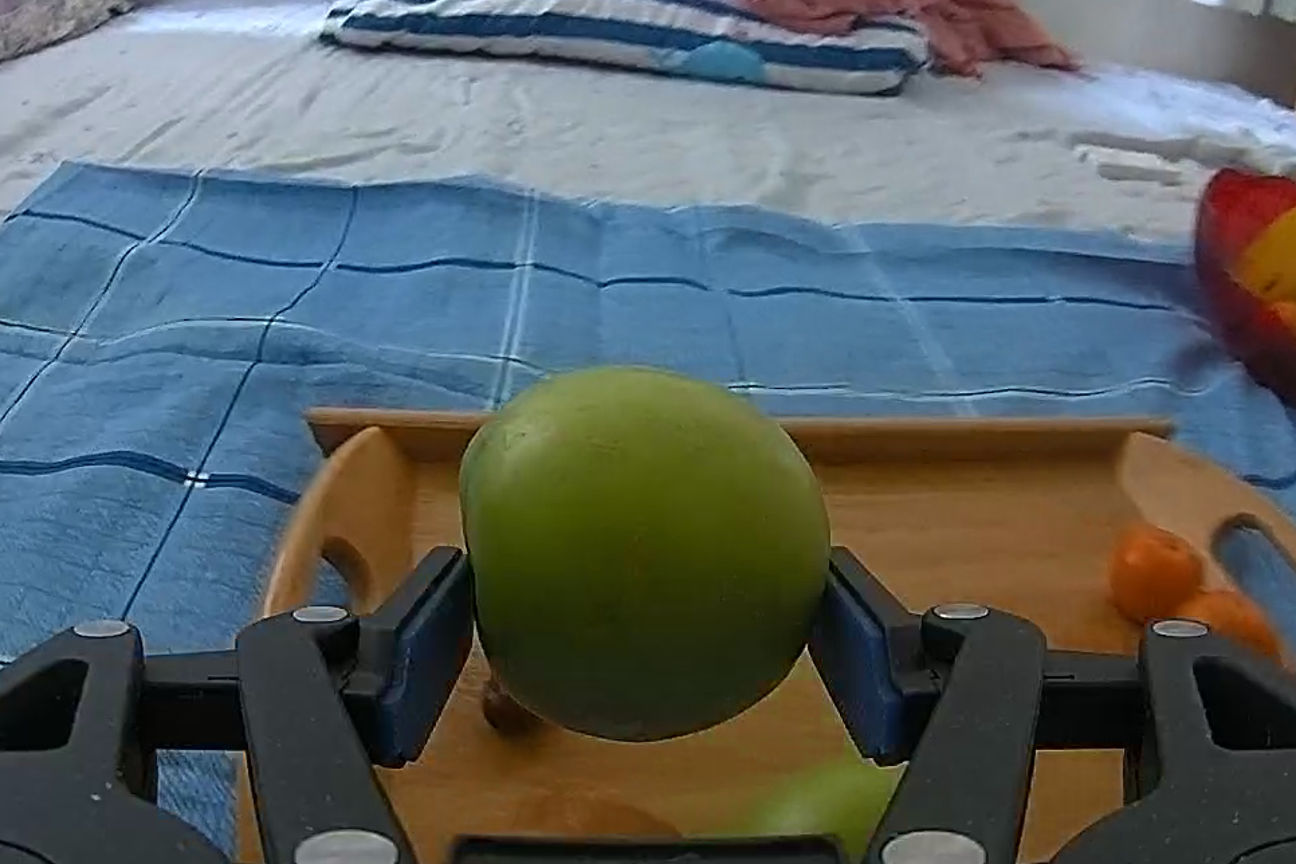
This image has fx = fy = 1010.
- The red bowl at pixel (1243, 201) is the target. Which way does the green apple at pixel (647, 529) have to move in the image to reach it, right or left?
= right
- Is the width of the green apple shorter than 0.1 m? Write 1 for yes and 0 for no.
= 1
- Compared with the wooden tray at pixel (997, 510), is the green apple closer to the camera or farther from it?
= closer
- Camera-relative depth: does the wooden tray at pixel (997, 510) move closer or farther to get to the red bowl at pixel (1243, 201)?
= farther
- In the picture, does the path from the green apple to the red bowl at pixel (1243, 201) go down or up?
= up
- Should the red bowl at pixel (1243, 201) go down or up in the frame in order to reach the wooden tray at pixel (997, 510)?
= down
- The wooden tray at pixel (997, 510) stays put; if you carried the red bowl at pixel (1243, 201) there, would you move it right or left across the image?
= left
